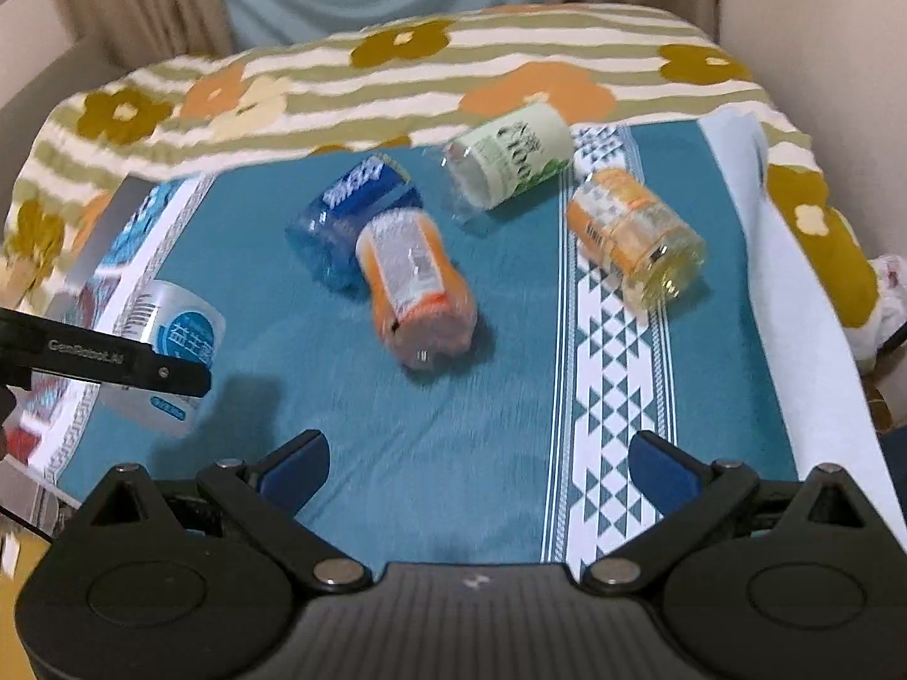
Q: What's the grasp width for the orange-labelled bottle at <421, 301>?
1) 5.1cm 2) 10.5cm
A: 1) 5.1cm
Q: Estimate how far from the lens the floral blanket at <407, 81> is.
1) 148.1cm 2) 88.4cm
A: 2) 88.4cm
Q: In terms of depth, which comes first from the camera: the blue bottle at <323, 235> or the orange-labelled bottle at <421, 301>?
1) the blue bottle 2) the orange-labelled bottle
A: 2) the orange-labelled bottle
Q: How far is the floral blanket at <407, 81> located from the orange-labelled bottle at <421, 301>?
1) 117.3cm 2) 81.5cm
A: 2) 81.5cm
